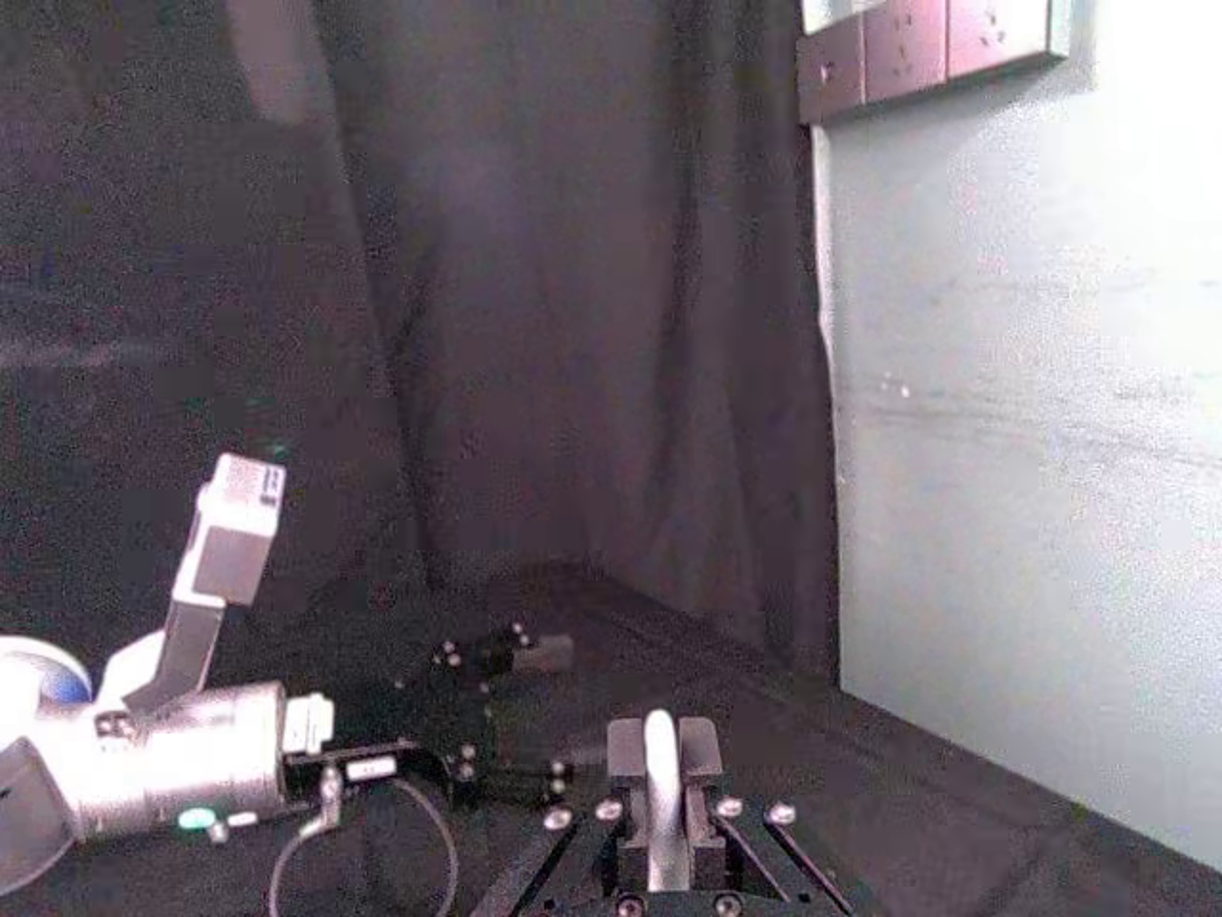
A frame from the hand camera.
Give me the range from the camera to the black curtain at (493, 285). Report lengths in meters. approximately 0.807 meters
